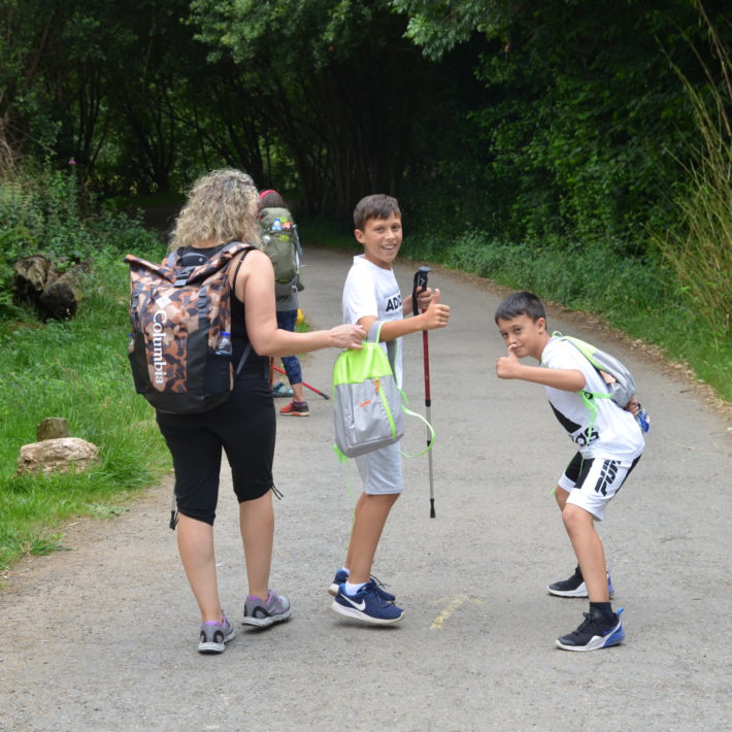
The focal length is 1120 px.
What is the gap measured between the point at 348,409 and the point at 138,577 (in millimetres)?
1633

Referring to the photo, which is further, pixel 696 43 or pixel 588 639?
pixel 696 43

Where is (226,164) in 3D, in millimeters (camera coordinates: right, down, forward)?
(-5503, -7940, 43969)

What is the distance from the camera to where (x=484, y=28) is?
16141 millimetres

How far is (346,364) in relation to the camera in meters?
4.49

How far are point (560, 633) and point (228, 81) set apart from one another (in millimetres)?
31980

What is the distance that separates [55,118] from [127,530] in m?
23.7

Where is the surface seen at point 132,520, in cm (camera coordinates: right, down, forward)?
(-133, 88, 636)

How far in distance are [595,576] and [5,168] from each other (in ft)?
45.7

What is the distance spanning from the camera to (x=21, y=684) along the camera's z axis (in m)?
4.11

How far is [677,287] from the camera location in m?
12.7

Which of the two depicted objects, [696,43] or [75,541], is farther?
[696,43]

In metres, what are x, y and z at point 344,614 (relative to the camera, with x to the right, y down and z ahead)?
(-0.09, 1.05, 4.70)

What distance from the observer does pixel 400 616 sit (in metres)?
4.67

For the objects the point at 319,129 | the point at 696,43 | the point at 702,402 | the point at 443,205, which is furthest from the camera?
the point at 319,129

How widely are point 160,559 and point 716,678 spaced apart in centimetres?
283

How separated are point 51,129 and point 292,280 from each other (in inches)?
663

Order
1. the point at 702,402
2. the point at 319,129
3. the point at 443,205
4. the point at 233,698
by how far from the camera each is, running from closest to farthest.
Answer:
the point at 233,698 → the point at 702,402 → the point at 443,205 → the point at 319,129

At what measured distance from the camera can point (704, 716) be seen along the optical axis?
147 inches

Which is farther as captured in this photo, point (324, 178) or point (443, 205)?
point (324, 178)

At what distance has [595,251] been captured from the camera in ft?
53.7

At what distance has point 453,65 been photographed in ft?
81.1

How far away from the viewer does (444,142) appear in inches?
1002
